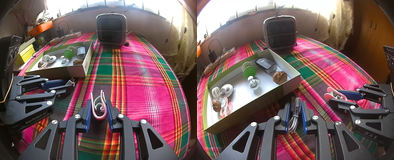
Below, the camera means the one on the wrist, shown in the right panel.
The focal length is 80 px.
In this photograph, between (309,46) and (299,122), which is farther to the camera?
(309,46)

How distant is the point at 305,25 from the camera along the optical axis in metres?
0.52

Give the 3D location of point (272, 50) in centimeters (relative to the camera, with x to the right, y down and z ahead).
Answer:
(-8.2, -12.2, 24.9)

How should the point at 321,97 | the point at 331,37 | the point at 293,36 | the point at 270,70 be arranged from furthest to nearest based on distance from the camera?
the point at 331,37 → the point at 293,36 → the point at 270,70 → the point at 321,97

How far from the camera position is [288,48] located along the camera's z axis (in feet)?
0.86

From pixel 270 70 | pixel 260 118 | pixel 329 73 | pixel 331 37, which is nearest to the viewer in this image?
pixel 260 118

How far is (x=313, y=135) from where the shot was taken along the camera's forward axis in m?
0.10

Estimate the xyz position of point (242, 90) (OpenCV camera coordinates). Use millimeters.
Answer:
(-120, 16, 142)

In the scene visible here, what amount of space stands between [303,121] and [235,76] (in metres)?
0.21

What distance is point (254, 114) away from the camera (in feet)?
0.37

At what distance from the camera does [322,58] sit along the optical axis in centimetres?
23.4

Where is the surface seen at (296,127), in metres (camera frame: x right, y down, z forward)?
(0.002, 0.068, 0.105)

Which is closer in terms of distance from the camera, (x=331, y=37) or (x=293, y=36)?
(x=293, y=36)

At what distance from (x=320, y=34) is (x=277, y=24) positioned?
58.5 cm

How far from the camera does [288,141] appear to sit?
0.09 meters

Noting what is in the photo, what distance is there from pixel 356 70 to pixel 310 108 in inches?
9.18

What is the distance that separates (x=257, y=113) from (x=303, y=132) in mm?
83

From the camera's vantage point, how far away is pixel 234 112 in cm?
7.9

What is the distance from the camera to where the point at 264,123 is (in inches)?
2.75

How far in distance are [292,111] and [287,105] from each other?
1.4 centimetres

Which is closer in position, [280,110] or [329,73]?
[280,110]

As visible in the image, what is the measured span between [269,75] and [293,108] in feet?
0.34

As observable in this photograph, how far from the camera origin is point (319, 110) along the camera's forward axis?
0.12 meters
